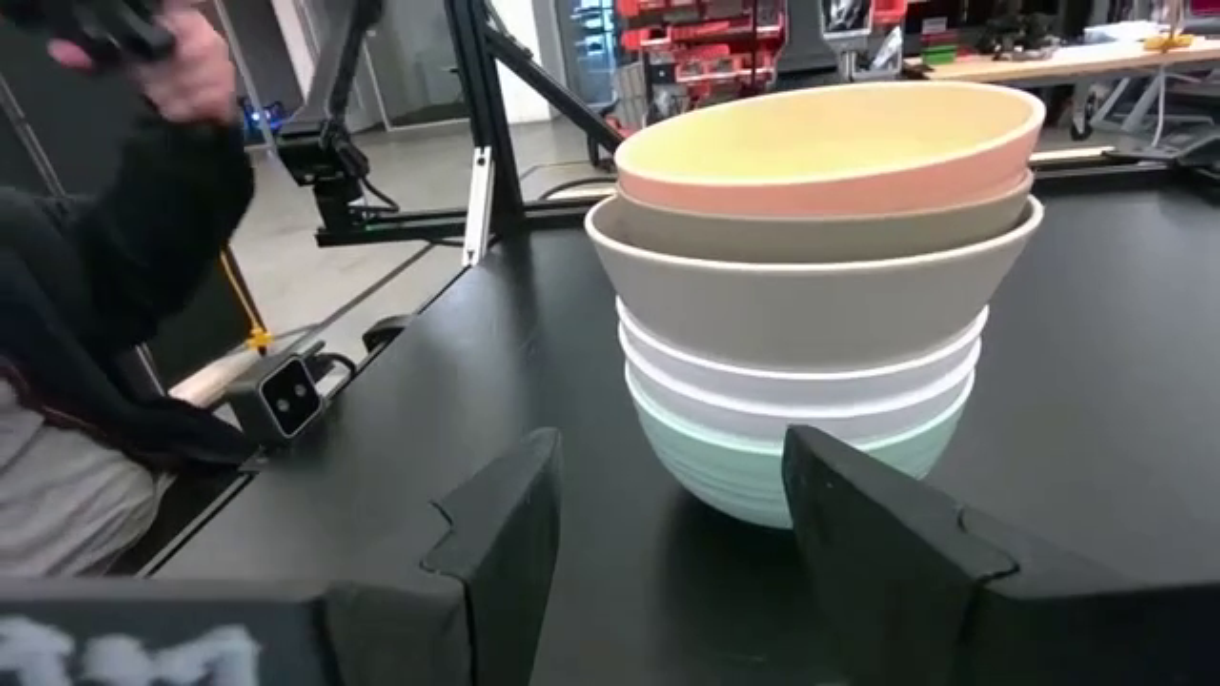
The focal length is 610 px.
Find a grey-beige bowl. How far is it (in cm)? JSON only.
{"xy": [734, 239], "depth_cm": 19.4}
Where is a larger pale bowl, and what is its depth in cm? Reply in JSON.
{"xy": [853, 315], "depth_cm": 18.7}
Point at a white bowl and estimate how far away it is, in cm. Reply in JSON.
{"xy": [858, 387], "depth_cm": 20.0}
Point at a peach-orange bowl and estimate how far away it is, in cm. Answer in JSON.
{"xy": [862, 149], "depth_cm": 26.3}
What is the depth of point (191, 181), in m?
0.48
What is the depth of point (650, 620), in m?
0.25
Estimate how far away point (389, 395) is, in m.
0.44
